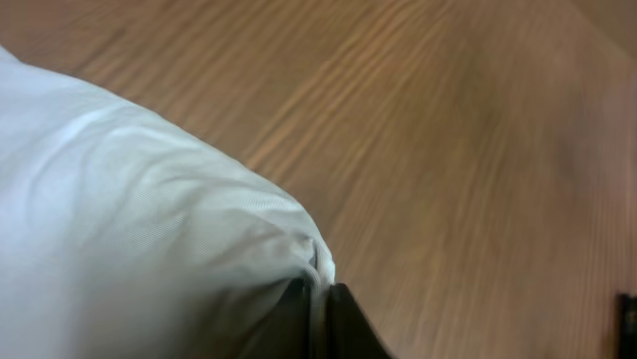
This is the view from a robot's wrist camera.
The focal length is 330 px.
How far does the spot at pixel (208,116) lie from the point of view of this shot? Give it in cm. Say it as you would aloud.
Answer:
Twenty-three centimetres.
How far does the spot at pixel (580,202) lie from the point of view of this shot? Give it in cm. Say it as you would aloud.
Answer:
Thirty-five centimetres.
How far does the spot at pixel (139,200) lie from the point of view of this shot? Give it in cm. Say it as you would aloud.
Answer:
Twenty centimetres.
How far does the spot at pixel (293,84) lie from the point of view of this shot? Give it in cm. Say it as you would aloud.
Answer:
Twenty-six centimetres.
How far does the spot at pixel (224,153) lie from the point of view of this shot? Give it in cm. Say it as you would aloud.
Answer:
Twenty-two centimetres.
